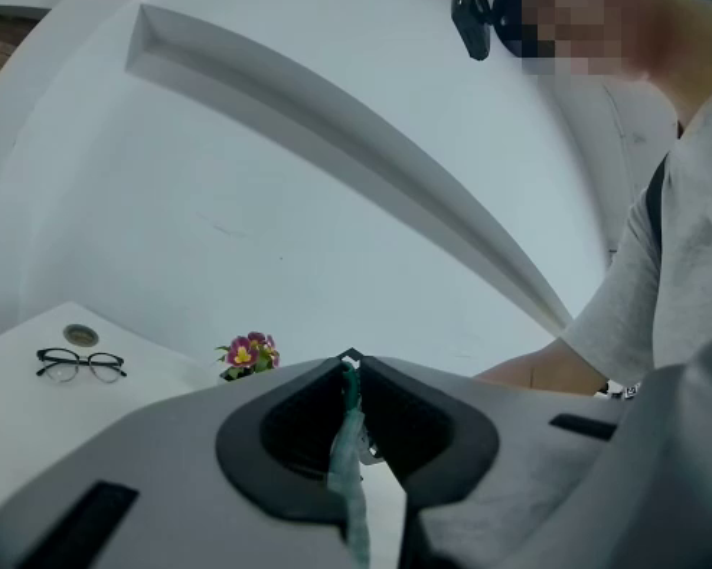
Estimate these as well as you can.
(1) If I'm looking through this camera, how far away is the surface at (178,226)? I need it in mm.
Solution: It's about 452 mm away.
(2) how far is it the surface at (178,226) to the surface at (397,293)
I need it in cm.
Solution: Approximately 69.2 cm.
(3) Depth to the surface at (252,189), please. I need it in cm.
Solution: About 51.5 cm.
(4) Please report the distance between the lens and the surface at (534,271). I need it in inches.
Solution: 38.1 in, roughly.
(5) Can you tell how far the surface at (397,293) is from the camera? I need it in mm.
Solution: That's 750 mm.
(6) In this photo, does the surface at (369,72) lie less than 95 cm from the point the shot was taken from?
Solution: Yes.
